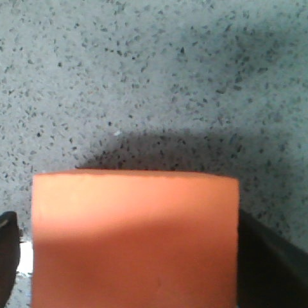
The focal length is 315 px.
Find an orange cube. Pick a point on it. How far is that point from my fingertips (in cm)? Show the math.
Where the fingertips would meet: at (127, 233), depth ≈ 11.7 cm
Orange cube: at (135, 236), depth ≈ 9.0 cm
Ahead = object depth − fingertip depth = 9.0 − 11.7 = -2.7 cm
Right of the fingertips ≈ 0.1 cm
Down from the fingertips ≈ -0.6 cm
Total distance = √(ahead² + right² + down²) = √((-2.7)² + 0.1² + (-0.6)²) = 2.8 cm
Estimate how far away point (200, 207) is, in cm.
8.9
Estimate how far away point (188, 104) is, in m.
0.15
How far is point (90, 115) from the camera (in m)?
0.15
